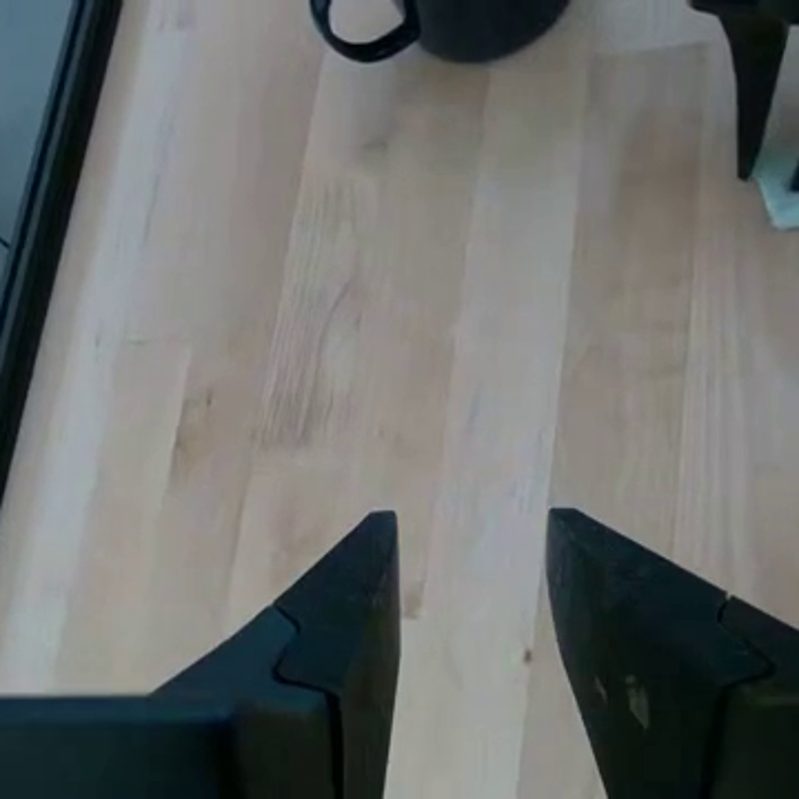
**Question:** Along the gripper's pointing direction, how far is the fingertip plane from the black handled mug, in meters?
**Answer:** 0.265

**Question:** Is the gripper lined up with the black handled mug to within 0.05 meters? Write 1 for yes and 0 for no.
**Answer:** 0

